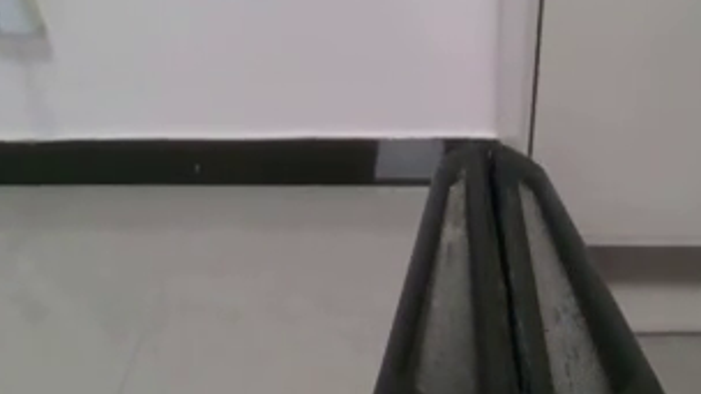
Depth reading at the spot at x=462, y=123? In m, please. 0.803 metres.
Depth reading at the spot at x=268, y=351? In m, please. 0.701 metres.
Depth reading at the spot at x=667, y=5? In m, please. 0.467 metres.
Depth reading at the spot at x=98, y=224? In m, please. 0.844 metres.
Depth reading at the spot at x=323, y=74? In m, please. 0.784 metres.
Depth reading at the spot at x=204, y=17? In m, please. 0.759 metres.
Give an estimate of the distance between the spot at x=462, y=123 and the spot at x=667, y=5. In m, please. 0.350 metres.
What distance is the spot at x=194, y=127 from the camera at? In m, please. 0.838 metres.
